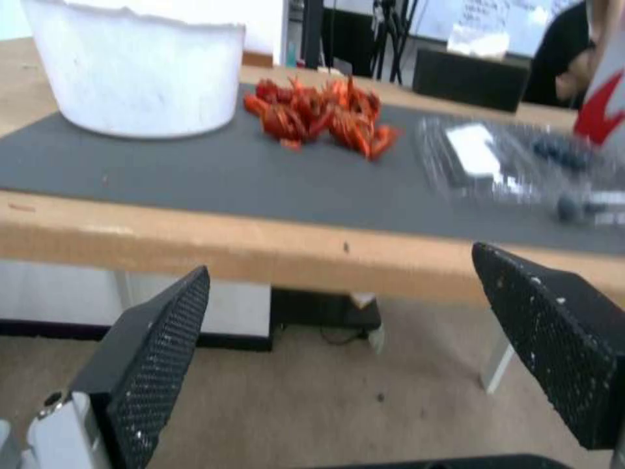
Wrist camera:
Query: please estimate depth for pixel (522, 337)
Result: 9.2cm.
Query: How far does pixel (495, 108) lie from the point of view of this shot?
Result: 71.1cm.
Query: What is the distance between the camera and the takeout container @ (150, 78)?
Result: 28.0cm.
